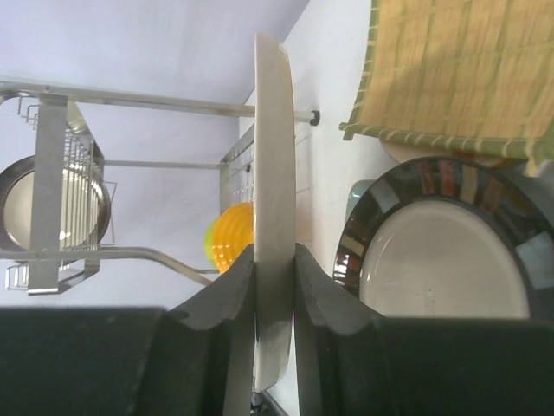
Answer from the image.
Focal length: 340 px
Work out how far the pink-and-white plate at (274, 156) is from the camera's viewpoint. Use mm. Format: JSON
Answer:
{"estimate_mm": 121}
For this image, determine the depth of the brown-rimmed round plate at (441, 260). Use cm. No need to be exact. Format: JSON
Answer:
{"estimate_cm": 26}
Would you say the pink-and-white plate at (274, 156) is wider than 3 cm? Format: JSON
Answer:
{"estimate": false}
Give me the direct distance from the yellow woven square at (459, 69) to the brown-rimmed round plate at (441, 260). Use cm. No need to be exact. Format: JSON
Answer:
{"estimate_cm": 15}
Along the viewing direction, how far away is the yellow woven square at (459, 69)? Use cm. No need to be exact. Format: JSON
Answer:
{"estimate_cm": 26}
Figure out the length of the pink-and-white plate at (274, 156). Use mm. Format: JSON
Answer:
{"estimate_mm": 131}
